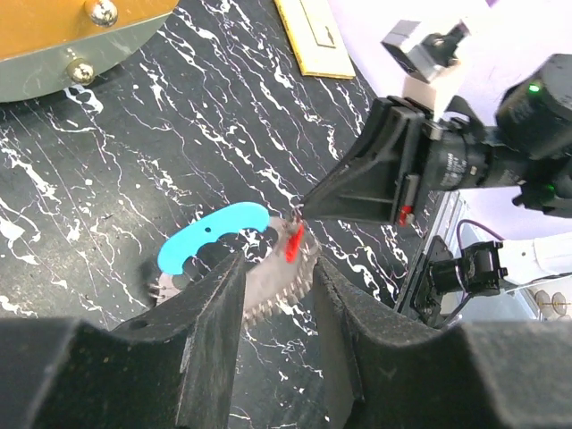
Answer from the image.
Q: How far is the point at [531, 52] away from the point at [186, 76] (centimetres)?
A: Roughly 61.2 centimetres
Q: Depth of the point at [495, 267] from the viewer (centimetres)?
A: Roughly 56.9 centimetres
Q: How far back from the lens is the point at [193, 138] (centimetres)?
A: Roughly 44.4 centimetres
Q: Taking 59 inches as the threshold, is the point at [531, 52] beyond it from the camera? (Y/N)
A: N
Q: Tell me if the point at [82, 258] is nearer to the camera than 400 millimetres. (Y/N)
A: Y
